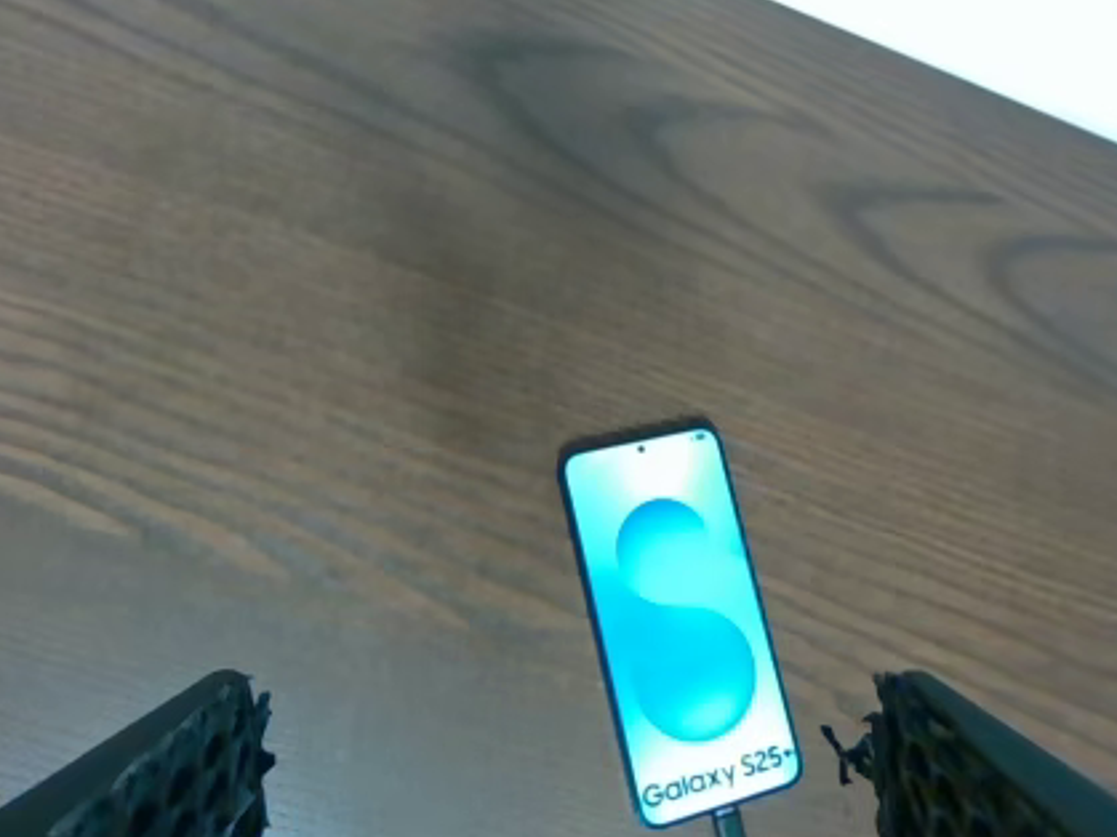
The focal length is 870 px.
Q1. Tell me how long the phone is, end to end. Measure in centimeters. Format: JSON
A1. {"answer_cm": 16.0}

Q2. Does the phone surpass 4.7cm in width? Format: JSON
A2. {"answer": true}

